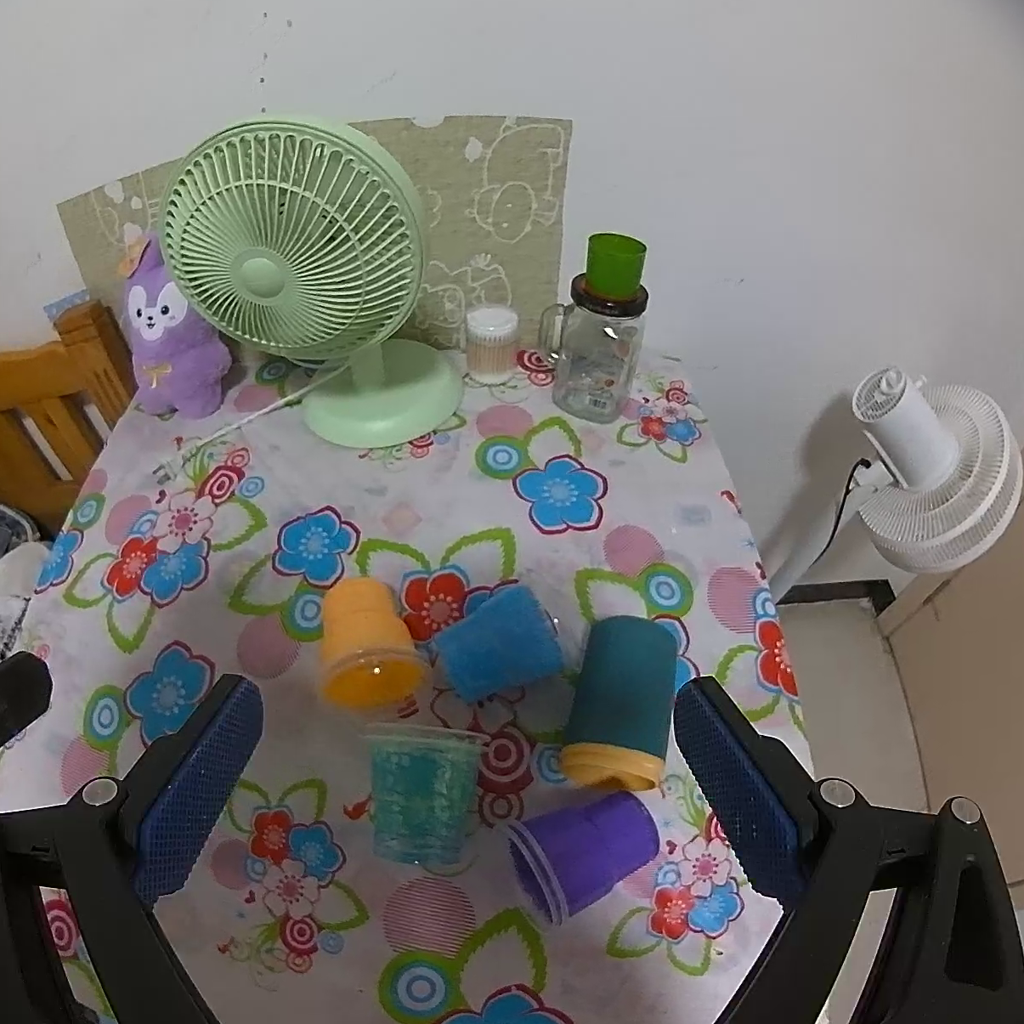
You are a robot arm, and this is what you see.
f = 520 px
The green desk fan or the purple cup @ <572, 857>: which is more compact in the real world?

The purple cup.

Seen from the wrist camera, is moving the purple cup @ <572, 857> toward the green desk fan a move to the right or to the left?

Left.

I need the orange cup @ <369, 660> at the purple cup @ <572, 857>. Do I move it left or right in the picture?

Right.

Is the orange cup @ <369, 660> narrow enough to fit between gripper fingers opened all the way to 3.9 cm? (yes/no)

No.

vertically in the picture, does the purple cup @ <572, 857> go down or up to reach the orange cup @ <369, 660>?

Up.

